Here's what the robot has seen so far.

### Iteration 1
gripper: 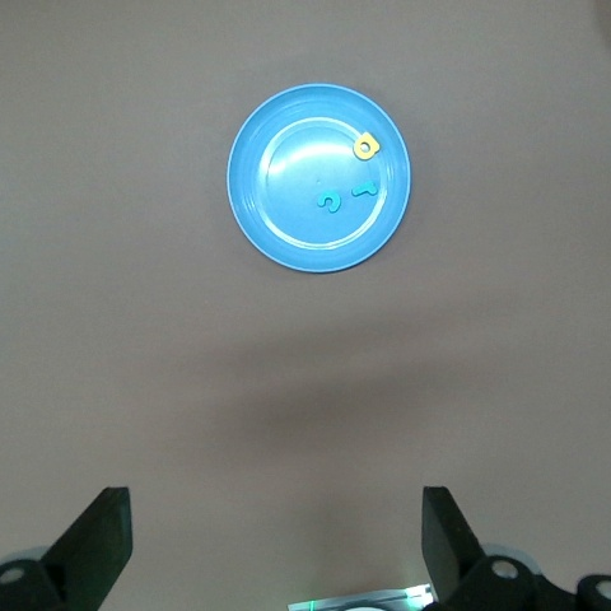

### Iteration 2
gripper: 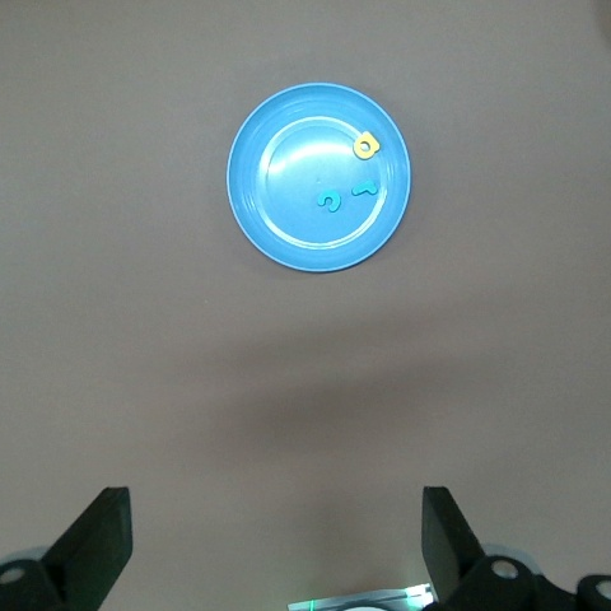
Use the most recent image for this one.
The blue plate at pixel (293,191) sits 17 inches from the gripper's fingertips.
